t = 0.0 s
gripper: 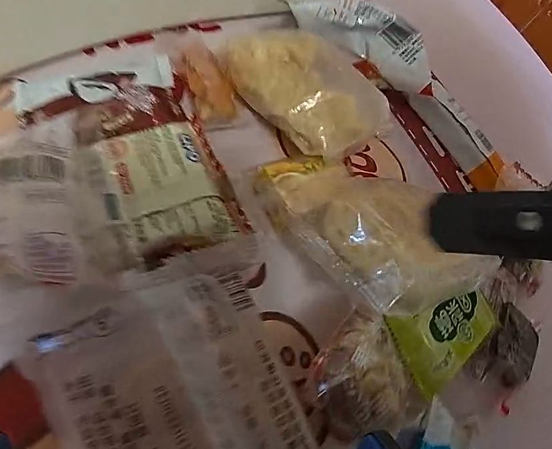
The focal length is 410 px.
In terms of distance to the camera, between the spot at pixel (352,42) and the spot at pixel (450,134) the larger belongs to the spot at pixel (450,134).
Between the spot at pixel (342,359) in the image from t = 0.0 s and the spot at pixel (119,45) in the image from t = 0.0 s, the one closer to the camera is the spot at pixel (342,359) in the image from t = 0.0 s.
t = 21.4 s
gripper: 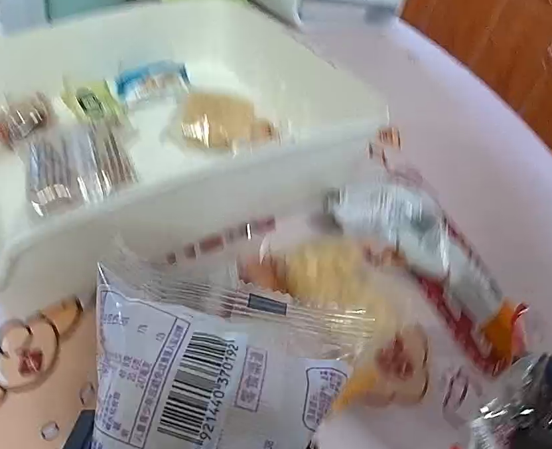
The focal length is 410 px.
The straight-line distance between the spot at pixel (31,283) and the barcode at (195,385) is 16.8 cm.
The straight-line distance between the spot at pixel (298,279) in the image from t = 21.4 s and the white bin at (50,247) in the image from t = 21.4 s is 16.0 cm.
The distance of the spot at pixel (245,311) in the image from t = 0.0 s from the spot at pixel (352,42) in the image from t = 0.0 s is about 19.4 cm.
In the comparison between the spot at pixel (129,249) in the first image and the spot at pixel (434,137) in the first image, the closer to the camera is the spot at pixel (129,249) in the first image.
